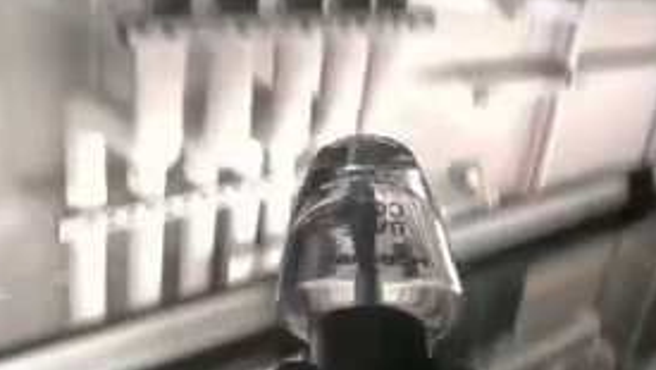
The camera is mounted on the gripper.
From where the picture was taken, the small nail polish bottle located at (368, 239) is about 0.11 meters away.
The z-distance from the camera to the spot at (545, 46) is 2.98 meters.
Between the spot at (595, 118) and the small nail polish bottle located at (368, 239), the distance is 3.48 meters.
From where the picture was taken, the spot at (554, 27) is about 2.98 meters away.
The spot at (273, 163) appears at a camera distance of 1.78 meters.
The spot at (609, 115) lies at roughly 3.44 meters from the camera.
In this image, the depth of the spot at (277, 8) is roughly 1.56 meters.
